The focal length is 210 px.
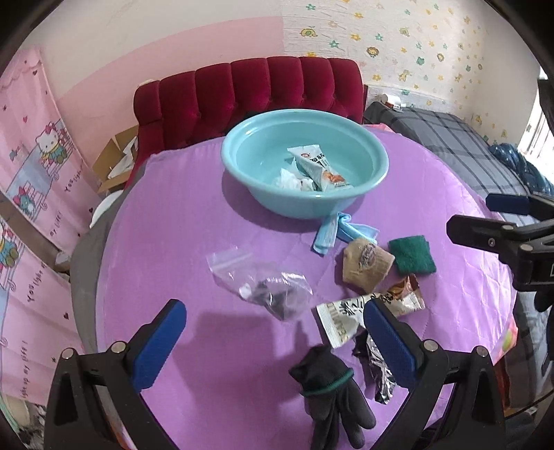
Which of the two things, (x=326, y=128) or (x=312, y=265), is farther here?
(x=326, y=128)

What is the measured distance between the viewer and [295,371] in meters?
0.185

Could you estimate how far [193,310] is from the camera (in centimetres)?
27.0

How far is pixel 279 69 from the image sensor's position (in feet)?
2.795

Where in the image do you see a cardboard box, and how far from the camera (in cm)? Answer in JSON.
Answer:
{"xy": [118, 159], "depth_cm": 100.1}

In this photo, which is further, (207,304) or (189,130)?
(189,130)

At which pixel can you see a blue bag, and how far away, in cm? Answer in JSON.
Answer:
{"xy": [332, 232], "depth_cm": 29.8}

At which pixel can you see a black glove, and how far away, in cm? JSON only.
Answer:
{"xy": [332, 391], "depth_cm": 18.0}

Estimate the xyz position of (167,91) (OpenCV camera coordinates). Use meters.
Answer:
(-0.515, -0.731, 0.775)

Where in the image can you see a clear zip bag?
(263, 284)

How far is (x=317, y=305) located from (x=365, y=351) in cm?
9.1

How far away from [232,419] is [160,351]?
0.204 m

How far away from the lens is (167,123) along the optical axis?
0.867 meters

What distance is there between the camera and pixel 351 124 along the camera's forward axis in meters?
0.358

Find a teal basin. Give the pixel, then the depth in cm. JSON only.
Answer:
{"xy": [242, 145], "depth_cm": 36.1}

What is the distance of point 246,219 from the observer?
1.155ft

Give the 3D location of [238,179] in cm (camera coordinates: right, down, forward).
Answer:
(-4.4, -7.9, 27.1)

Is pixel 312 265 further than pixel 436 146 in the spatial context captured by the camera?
No

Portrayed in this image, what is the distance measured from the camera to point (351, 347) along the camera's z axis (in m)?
0.236

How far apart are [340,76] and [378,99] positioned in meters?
0.441

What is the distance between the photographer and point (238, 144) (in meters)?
0.352

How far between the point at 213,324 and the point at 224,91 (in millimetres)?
1042
